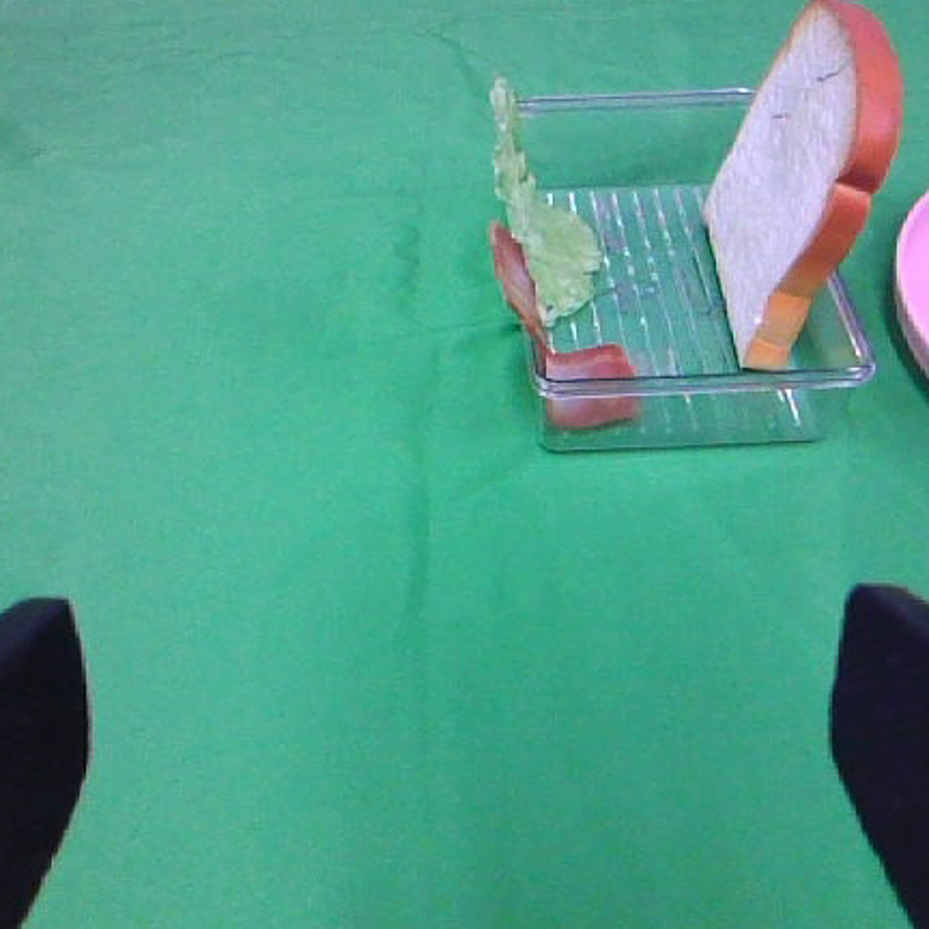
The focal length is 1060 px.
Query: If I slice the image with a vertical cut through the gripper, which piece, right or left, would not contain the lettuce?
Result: left
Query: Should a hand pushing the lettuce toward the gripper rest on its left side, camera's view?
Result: no
